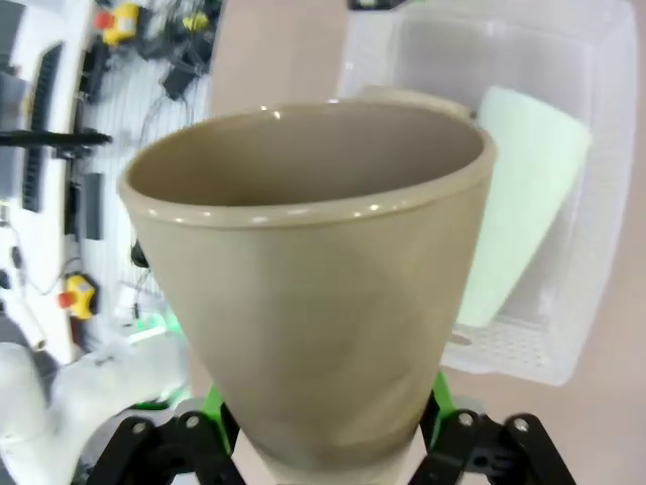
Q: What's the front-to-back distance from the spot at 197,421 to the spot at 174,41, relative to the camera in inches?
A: 17.1
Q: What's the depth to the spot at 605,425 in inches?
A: 10.2
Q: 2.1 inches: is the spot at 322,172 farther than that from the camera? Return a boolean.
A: True
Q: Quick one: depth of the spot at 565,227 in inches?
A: 10.3
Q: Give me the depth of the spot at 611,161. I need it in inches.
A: 9.3
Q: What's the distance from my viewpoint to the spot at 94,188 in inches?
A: 27.1
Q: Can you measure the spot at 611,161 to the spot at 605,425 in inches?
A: 10.0
